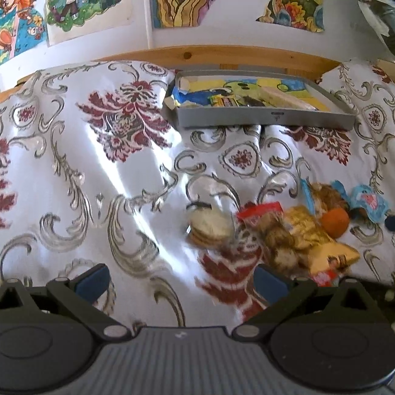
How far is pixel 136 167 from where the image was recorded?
28.5cm

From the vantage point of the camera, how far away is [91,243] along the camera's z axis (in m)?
0.212

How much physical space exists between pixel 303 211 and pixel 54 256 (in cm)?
28.9

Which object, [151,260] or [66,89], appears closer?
[151,260]

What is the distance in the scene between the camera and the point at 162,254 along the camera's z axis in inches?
7.84

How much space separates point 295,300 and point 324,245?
16.7 cm

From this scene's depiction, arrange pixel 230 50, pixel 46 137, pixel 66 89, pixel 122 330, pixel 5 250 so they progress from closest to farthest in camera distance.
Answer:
pixel 122 330 → pixel 5 250 → pixel 46 137 → pixel 66 89 → pixel 230 50

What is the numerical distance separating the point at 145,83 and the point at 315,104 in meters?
0.383

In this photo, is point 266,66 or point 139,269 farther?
point 266,66

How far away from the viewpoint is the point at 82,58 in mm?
504

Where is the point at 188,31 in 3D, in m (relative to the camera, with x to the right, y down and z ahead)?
(-0.016, -0.465, 0.505)

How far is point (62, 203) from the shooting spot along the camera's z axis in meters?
0.234

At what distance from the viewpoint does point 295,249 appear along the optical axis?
222 mm

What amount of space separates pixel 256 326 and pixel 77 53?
0.731 metres

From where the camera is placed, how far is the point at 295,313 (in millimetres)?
69

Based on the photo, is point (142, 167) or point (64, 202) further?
point (142, 167)

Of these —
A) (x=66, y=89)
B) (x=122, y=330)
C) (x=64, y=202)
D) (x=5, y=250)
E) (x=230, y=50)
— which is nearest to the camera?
(x=122, y=330)

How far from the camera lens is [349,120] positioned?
351 mm

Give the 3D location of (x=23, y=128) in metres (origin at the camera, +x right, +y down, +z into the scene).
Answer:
(-0.273, -0.117, 0.267)

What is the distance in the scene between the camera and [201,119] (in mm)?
358

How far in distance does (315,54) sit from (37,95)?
30.14 inches

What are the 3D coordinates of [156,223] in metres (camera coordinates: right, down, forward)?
(-0.045, 0.028, 0.245)

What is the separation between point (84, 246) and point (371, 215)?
1.176 ft
